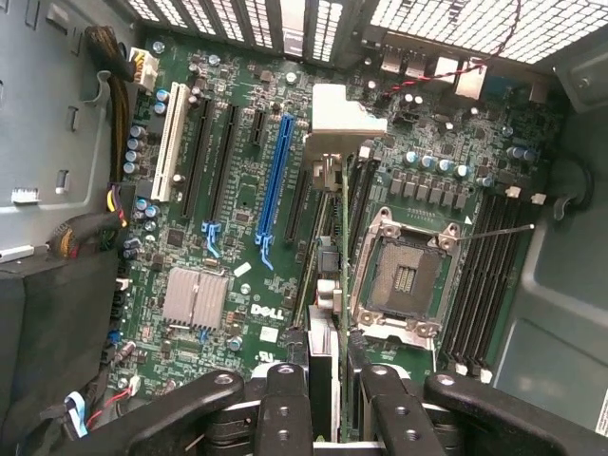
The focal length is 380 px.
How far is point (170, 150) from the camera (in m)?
0.271
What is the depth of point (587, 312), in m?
0.233
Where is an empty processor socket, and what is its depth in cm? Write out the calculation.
Location: (404, 276)
Edges: (396, 316), (415, 240)
Apparent size = √((415 - 396)² + (316 - 240)²) = 78 px
True size ≈ 6.2 cm
Depth = focal length × true size / apparent size = 380 × 6.2 / 78 = 30.2 cm
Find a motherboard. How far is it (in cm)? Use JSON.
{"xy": [228, 313], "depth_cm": 29.7}
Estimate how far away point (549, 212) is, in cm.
28.6
